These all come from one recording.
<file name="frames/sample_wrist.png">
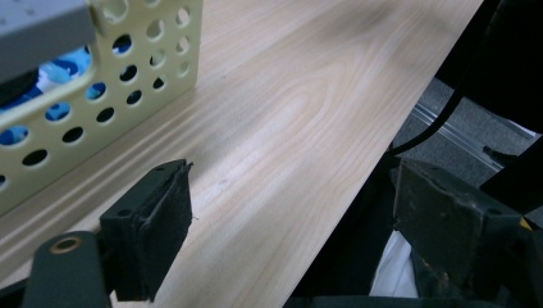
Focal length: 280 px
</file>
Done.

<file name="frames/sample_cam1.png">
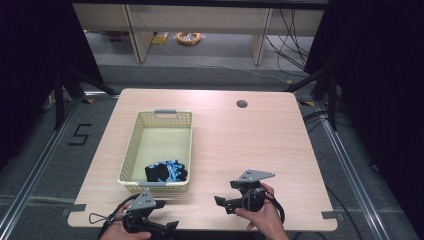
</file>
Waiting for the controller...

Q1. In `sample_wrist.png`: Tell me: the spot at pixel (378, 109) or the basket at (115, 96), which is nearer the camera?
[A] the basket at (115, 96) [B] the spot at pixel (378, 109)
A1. A

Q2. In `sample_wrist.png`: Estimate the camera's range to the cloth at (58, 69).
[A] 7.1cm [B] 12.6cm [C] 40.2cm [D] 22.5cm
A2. B

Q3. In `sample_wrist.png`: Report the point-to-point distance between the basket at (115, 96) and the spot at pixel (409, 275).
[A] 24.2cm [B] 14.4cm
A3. A

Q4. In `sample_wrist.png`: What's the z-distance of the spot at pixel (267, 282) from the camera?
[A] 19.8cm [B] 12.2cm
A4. B

